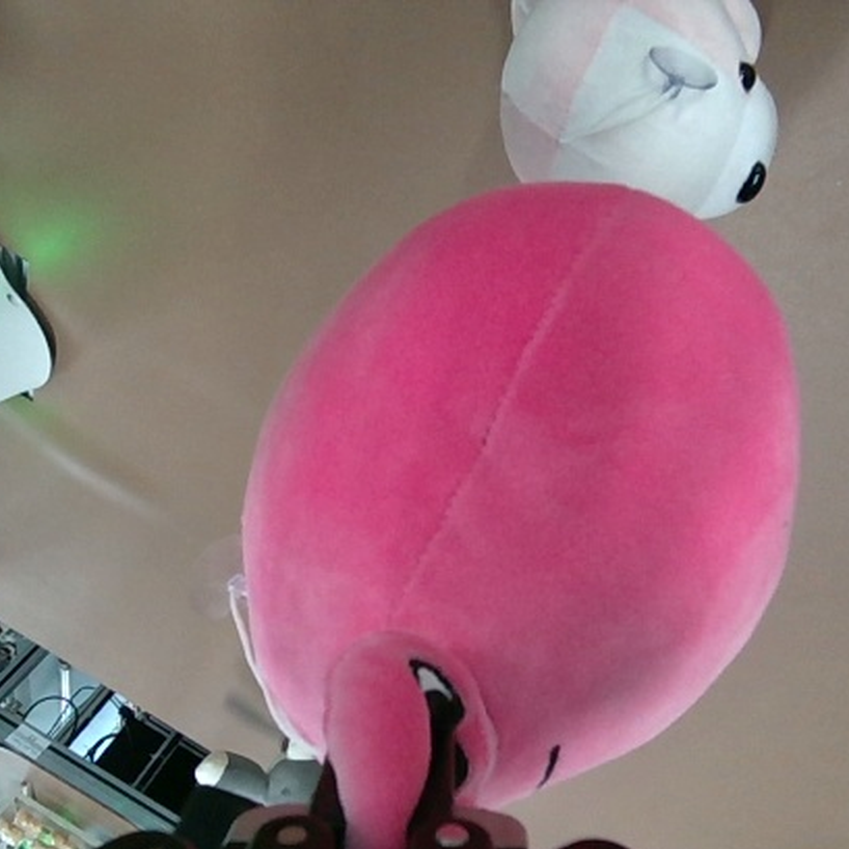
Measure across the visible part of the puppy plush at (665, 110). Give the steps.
Physical size ≈ 10.5 cm
Endpoints: (501, 110), (775, 110)
Size in pixels = 775 - 501 = 274 px
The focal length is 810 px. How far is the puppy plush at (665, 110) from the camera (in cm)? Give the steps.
Depth = focal length · physical size / size in pixels = 810 · 10.5 / 274 = 31.0 cm
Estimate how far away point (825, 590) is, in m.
0.604
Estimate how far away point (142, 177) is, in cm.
61.9
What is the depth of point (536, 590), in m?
0.156
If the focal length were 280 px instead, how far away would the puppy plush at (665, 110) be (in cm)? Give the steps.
Depth = focal length · physical size / size in pixels = 280 · 10.5 / 274 = 10.7 cm
